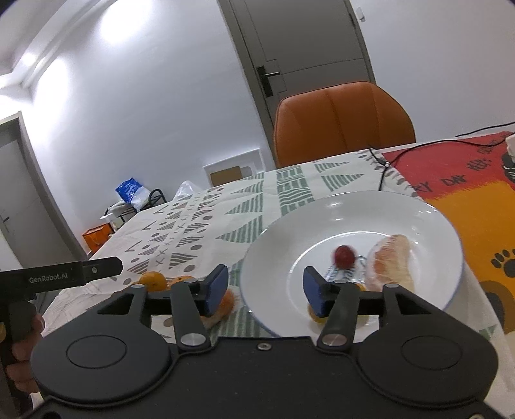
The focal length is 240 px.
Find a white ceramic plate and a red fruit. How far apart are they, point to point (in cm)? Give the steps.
White ceramic plate: pixel (418, 212), depth ~ 21.5 cm
Red fruit: pixel (344, 255), depth ~ 21.9 cm
Offset in the image plane ~ 9.4 cm
Depth offset = 21.9 - 21.5 = 0.4 cm
Straight-line distance = sqrt(offset in the image plane**2 + depth offset**2) = sqrt(9.4**2 + 0.4**2) = 9.4 cm
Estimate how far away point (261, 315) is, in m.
0.170
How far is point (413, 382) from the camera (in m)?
0.035
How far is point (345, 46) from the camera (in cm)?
131.6
